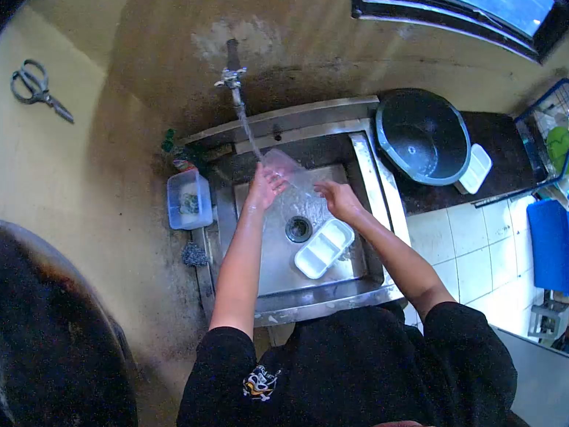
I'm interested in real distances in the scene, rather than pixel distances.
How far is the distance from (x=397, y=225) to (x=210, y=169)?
23.87 inches

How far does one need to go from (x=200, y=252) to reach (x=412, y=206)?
75.3 centimetres

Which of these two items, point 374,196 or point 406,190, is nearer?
point 374,196

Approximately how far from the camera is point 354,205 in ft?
1.57

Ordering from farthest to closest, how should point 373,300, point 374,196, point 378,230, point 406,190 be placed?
point 406,190
point 374,196
point 373,300
point 378,230

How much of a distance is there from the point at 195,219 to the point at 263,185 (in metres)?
0.27

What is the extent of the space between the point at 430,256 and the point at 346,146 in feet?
3.39

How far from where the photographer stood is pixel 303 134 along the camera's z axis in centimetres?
72.0

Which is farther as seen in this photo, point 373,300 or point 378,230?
point 373,300

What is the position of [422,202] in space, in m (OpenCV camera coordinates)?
(0.522, -0.045, 0.738)

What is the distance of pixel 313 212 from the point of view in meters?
0.88

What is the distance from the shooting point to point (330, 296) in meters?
0.87

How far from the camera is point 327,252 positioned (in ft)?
2.75

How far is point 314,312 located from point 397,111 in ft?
2.38

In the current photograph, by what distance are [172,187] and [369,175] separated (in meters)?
0.62

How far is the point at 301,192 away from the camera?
90.6 centimetres

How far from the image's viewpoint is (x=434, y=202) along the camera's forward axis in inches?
29.82

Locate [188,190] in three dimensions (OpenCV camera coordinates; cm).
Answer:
(-31.4, -7.7, 68.6)

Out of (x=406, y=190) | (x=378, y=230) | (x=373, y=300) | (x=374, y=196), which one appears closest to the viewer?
(x=378, y=230)

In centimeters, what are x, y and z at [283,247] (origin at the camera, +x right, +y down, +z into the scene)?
(-0.3, 13.2, 87.8)

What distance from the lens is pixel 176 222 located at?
632 mm

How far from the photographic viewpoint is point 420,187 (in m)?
0.72
